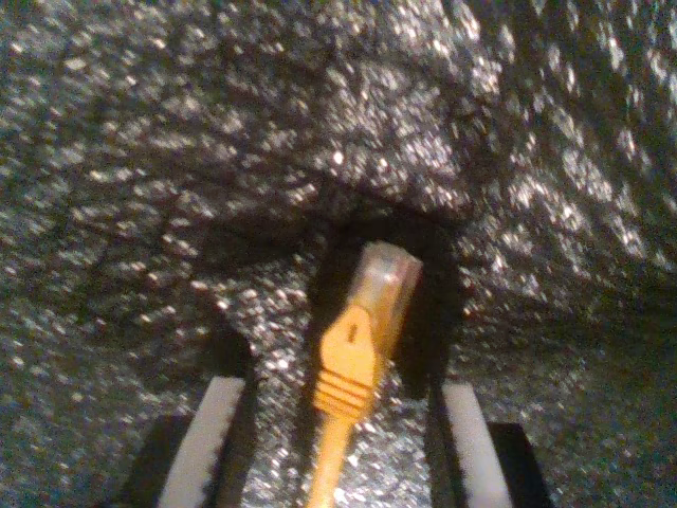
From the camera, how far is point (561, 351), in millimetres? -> 158
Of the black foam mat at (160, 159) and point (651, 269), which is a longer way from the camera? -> point (651, 269)
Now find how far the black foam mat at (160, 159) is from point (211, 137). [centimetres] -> 1.1
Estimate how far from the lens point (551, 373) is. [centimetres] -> 15.9
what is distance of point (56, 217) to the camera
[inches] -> 5.0
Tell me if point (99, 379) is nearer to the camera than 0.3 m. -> yes
